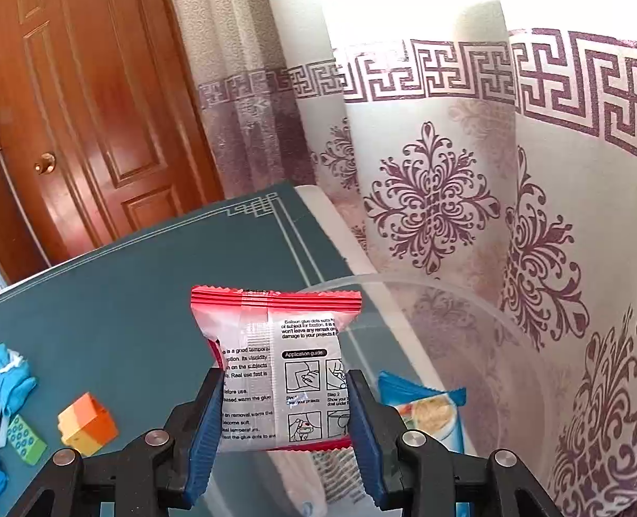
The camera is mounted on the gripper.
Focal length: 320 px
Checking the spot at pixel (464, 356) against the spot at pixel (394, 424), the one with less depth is the spot at pixel (394, 424).
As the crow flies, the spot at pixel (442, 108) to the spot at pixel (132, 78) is 93.7 cm.
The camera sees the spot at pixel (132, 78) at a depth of 74.5 cm.
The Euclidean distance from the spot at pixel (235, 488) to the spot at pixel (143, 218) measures 101.7 cm.
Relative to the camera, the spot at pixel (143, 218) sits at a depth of 96.0 cm.
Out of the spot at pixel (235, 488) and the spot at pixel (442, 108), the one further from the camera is the spot at pixel (442, 108).
